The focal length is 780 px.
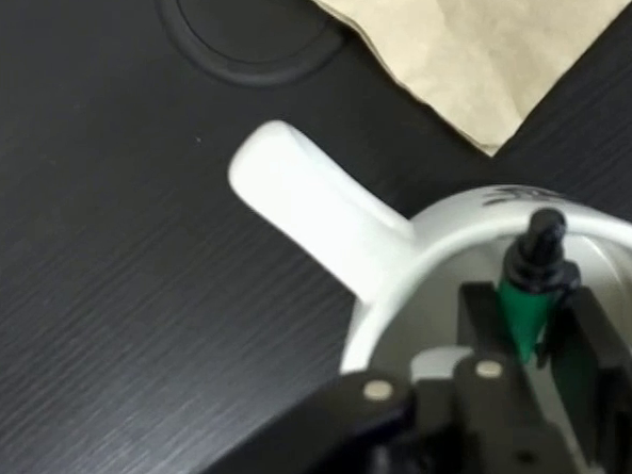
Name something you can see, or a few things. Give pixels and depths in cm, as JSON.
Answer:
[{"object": "handle", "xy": [323, 210], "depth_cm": 16.9}, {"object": "green pen", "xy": [527, 311], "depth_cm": 15.3}]

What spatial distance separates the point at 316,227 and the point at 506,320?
0.04 metres

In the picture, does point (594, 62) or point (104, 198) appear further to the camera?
point (104, 198)

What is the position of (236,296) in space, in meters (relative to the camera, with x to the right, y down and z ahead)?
(-0.027, 0.020, 0.267)

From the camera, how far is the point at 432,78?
0.802 ft

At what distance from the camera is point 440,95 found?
9.62 inches

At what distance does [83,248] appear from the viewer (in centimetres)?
27.3

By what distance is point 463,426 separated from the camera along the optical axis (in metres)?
0.11

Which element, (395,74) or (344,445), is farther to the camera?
(395,74)

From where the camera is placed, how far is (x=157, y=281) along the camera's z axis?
270 mm

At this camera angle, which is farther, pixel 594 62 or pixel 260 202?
pixel 594 62

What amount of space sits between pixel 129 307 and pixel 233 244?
0.139ft

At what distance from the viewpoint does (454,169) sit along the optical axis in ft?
0.83

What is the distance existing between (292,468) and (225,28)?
0.19 meters

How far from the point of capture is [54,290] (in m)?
0.28

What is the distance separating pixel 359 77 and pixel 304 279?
69 millimetres

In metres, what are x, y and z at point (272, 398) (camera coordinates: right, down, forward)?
(-0.015, 0.055, 0.268)

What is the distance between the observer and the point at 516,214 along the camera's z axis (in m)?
0.16
